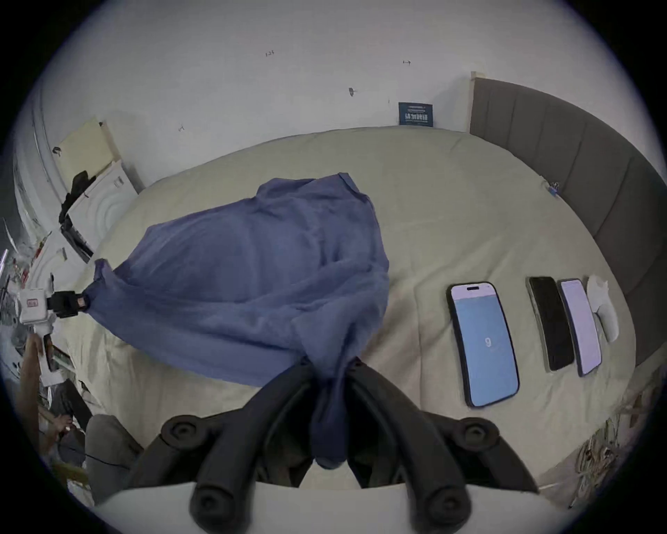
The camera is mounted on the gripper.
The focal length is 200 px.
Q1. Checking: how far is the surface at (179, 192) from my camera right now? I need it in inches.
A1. Around 23.8 in.

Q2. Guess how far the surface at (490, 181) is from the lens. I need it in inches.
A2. The depth is 13.3 in.

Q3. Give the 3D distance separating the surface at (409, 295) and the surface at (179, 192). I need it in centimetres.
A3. About 87.9 cm apart.

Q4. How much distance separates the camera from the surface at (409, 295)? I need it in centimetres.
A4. Estimated at 22.1 cm.

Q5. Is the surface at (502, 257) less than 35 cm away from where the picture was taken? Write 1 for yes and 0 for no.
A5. 1

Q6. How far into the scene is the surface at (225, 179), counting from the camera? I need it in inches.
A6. Looks like 21.6 in.

